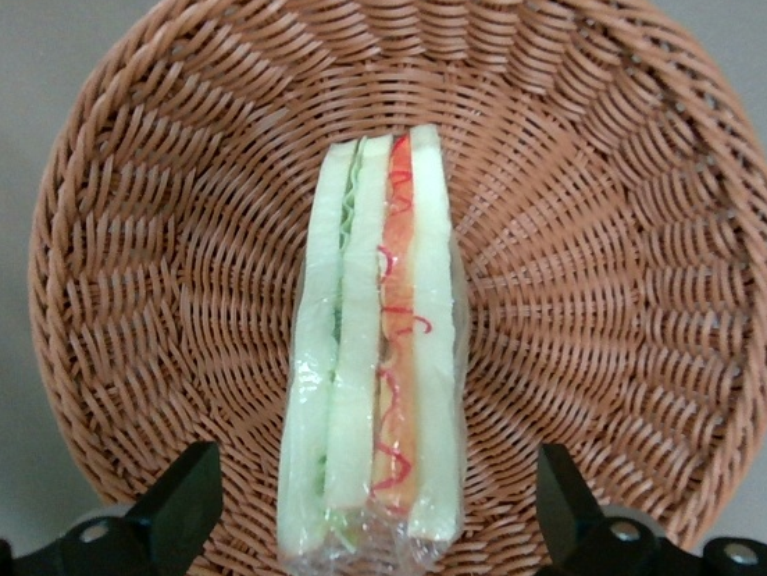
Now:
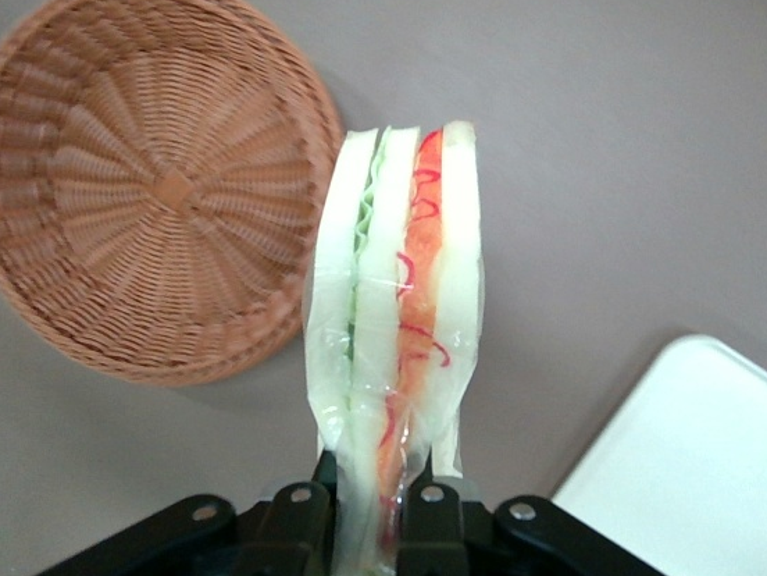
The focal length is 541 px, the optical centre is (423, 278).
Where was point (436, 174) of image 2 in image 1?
moved
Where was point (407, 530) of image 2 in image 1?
on the gripper
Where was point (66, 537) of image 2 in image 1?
out of view
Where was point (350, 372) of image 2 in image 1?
moved
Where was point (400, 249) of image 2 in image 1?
moved
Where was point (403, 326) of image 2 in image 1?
moved
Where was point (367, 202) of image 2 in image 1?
moved
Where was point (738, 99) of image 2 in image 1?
out of view
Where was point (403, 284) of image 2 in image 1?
moved
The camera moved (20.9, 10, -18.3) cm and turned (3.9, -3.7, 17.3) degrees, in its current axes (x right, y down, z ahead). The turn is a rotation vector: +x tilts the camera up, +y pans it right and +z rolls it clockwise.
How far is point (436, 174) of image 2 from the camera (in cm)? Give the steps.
Match in image 1: it moved, so can't triangulate
Depth ≈ 18.5 cm
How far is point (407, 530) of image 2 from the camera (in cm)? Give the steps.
Match in image 1: it moves with the camera, so can't triangulate
Depth ≈ 10.2 cm
